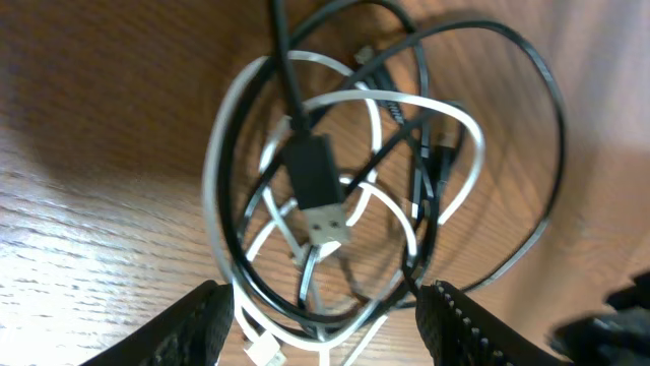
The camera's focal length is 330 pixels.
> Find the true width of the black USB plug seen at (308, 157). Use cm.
about 1.4 cm
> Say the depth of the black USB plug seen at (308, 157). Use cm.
about 10.0 cm
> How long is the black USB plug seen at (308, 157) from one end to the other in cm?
about 3.7 cm
